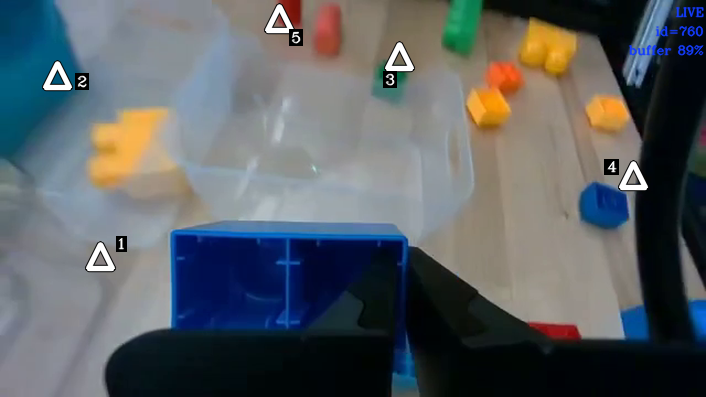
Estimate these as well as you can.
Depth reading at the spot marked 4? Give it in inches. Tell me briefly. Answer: The depth of the spot marked 4 is 15.0 in.
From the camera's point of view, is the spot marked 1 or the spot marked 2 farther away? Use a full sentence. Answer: As for the spot marked 2 and the spot marked 1, the farther away is the spot marked 2.
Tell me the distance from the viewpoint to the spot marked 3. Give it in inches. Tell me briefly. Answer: The spot marked 3 sits 17.0 in from the camera.
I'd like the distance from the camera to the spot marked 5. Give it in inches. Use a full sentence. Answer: The spot marked 5 lies at roughly 17.0 in from the camera.
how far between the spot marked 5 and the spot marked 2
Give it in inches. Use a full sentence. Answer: The real-world distance between the spot marked 5 and the spot marked 2 is approximately 9.4 in.
